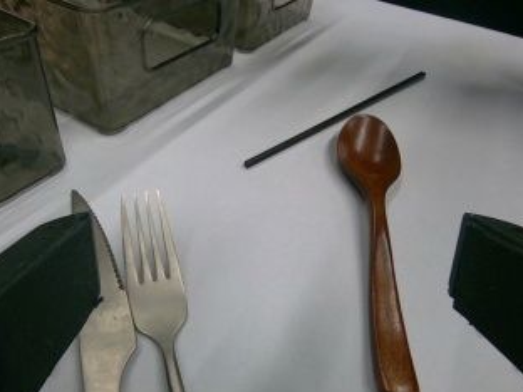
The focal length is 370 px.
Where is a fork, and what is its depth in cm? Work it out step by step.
Location: (156, 288)
Edge pixels: (131, 303), (182, 293)
Apparent span = √((182 − 131)² + (303 − 293)²) = 52 px
Physical span ≈ 2.2 cm
Depth = focal length × physical span ÷ apparent span = 370 × 2.2 ÷ 52 = 15.7 cm
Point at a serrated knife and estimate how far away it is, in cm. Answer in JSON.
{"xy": [106, 337], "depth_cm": 14.3}
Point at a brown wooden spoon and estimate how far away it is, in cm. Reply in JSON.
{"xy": [367, 151], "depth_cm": 22.7}
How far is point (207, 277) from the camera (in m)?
0.170
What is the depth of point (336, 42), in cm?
39.0
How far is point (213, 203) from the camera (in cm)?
20.4
